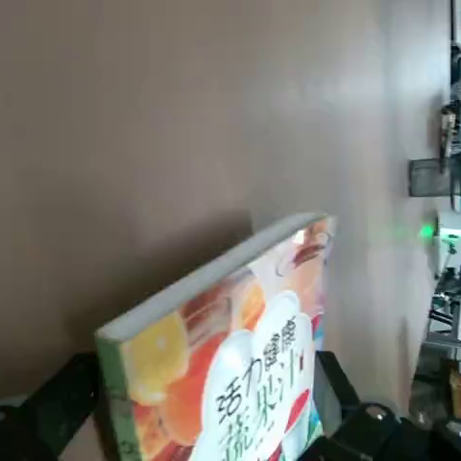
How far ahead of the fingertips, in the direction they point, is the colourful book? Tell me briefly. About 0.6 centimeters, forward only.
